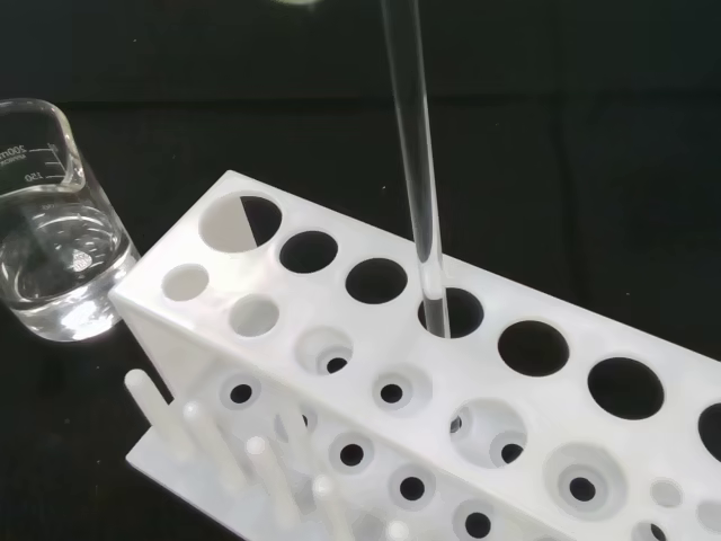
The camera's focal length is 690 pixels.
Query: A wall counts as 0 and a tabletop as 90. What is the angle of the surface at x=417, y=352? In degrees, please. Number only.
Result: 88
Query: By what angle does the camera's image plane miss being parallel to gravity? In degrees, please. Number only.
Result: 52
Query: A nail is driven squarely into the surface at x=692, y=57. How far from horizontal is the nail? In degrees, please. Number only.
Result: 90
